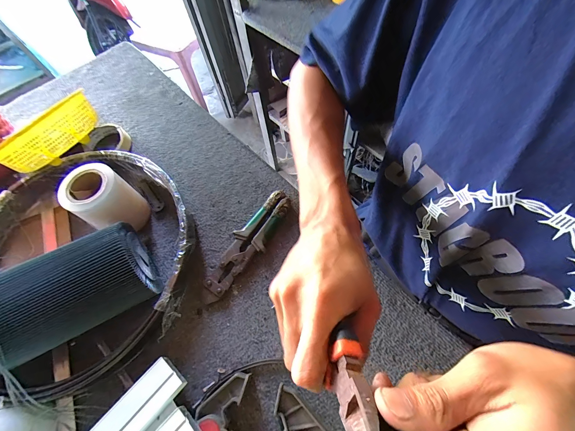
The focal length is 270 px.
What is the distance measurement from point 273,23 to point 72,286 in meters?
0.936

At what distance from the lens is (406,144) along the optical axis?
0.900 ft

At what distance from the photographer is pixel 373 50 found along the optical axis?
0.259 m

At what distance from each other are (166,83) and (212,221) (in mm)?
409

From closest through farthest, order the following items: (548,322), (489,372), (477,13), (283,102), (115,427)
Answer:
(489,372) < (477,13) < (548,322) < (115,427) < (283,102)

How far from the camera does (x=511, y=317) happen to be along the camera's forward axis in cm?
25.2

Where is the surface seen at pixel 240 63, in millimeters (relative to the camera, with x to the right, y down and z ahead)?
(-295, -961, 1694)

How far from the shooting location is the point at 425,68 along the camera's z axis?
0.762 feet

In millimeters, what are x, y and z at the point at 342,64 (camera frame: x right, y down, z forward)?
(59, -161, 284)

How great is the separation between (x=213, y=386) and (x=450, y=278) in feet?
1.042

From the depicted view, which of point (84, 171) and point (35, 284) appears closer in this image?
point (35, 284)

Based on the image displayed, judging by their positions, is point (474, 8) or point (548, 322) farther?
point (548, 322)

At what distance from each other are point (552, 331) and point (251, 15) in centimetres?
112.2

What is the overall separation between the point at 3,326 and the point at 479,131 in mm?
524

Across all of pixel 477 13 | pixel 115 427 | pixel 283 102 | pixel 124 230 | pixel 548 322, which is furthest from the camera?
pixel 283 102

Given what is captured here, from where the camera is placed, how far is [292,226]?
0.438 meters

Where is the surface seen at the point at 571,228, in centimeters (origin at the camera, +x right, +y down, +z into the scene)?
(18.9, 0.9, 17.8)

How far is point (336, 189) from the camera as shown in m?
0.251

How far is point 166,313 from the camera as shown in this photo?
359 millimetres

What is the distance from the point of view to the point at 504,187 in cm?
18.6

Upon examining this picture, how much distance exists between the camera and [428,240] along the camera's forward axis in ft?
0.930

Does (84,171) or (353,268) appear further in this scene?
(84,171)

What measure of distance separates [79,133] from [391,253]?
553 millimetres
